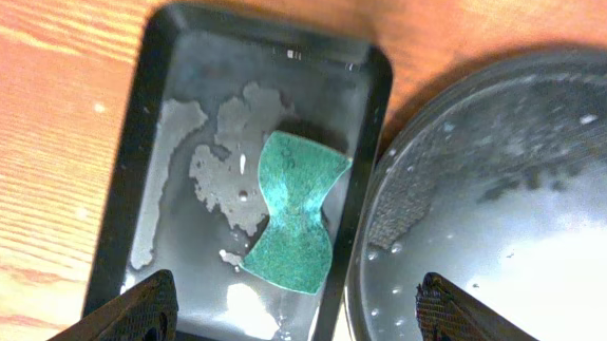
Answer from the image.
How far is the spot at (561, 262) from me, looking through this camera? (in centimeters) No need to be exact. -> 29 cm
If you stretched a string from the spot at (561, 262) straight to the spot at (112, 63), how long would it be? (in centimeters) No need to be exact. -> 41 cm
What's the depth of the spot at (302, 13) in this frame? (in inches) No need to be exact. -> 11 in
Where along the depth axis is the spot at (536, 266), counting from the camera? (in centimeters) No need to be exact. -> 29 cm
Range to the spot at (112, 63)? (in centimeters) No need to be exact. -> 29 cm
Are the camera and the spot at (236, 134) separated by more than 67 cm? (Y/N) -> N
